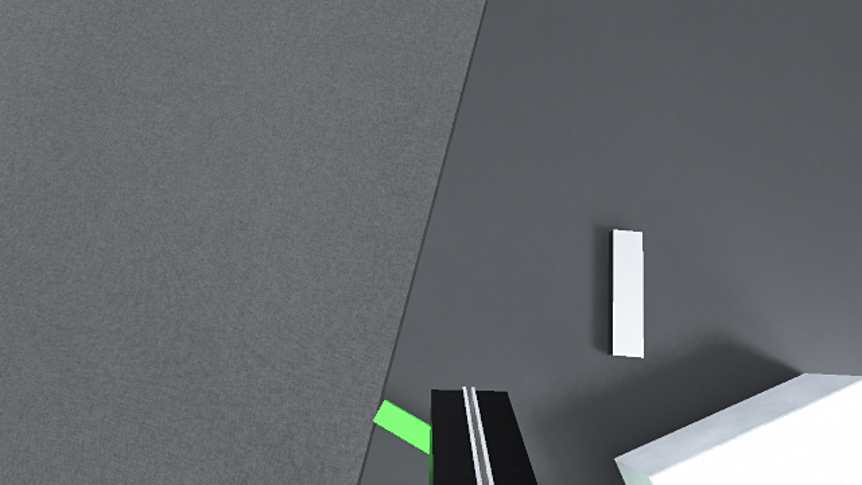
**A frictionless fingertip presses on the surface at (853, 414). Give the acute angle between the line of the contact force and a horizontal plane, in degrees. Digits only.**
90

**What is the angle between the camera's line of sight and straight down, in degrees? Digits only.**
13

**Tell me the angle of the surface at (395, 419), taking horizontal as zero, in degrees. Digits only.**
0

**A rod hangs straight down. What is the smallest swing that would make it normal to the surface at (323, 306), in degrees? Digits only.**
0

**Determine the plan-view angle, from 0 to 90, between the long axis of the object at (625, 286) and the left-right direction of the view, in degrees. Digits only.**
85

